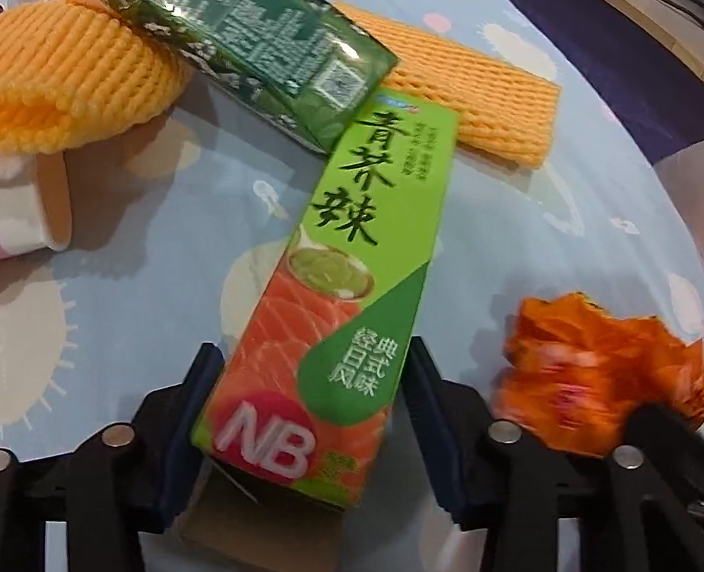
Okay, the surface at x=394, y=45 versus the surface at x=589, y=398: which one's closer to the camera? the surface at x=589, y=398
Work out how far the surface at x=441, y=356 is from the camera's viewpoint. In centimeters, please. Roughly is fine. 14 cm
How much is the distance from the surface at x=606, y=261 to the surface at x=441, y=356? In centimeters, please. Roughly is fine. 10 cm
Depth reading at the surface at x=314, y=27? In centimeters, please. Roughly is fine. 12 cm
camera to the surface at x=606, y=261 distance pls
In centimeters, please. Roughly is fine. 18 cm
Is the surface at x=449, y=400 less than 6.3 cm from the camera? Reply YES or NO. NO
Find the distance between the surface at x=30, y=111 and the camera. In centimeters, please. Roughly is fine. 7 cm
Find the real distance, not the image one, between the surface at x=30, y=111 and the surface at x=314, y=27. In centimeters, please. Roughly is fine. 9 cm
